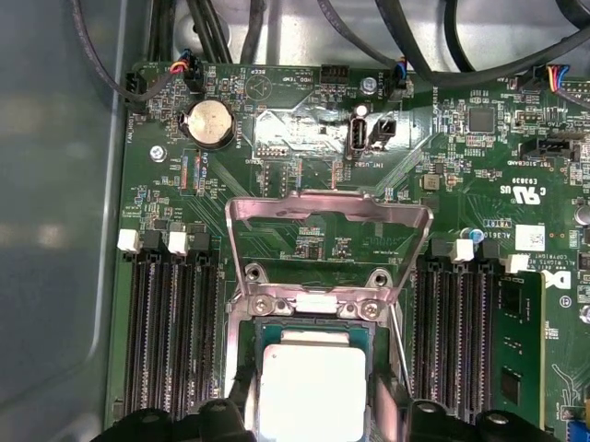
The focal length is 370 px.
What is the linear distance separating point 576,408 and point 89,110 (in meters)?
0.240

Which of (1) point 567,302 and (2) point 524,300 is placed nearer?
(2) point 524,300

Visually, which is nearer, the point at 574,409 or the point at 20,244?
the point at 20,244

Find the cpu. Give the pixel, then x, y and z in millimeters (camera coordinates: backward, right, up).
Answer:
(309, 382), at (-150, 6, -64)

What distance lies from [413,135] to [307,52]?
2.70 inches

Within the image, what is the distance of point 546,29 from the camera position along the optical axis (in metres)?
0.182

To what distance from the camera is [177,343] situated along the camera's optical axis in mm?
159

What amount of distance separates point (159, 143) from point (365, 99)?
0.096m

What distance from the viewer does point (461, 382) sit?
0.511 feet

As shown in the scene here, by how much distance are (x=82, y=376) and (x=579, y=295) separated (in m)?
0.215

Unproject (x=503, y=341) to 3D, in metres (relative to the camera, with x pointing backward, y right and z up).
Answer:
(-0.148, 0.086, -0.047)

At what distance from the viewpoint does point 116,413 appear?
0.520ft

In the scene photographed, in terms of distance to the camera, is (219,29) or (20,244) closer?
(20,244)

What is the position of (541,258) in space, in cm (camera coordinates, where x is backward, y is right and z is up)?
(-16.2, 11.1, -1.4)

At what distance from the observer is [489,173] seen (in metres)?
0.164

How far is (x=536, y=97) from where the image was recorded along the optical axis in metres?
0.167

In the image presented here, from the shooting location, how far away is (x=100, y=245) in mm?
156

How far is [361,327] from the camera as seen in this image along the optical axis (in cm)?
15.6
